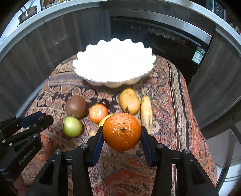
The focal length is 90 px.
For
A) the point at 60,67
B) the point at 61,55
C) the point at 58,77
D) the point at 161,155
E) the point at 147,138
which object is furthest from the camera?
the point at 61,55

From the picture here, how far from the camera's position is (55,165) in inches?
1.74

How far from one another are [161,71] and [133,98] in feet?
0.651

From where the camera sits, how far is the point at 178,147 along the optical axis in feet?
0.559

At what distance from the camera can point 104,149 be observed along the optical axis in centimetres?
18.5

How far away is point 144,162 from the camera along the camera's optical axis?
167 millimetres

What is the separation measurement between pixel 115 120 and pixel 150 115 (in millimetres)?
129

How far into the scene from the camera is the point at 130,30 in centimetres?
42.2

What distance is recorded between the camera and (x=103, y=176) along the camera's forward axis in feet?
0.495

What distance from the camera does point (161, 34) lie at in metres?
0.331

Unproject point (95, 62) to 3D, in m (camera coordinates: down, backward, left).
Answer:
(-0.169, -0.338, 0.107)

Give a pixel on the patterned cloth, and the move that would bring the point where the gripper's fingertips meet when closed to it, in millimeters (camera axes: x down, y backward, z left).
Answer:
(169,96), offset (-60, -131, -148)

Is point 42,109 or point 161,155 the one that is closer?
point 161,155

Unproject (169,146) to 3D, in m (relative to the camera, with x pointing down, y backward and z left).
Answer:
(0.100, -0.181, -0.112)

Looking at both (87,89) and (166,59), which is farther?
(166,59)

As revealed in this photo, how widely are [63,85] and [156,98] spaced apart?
33.1cm

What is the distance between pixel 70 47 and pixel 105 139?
55.6 centimetres

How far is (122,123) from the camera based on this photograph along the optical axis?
0.094 m
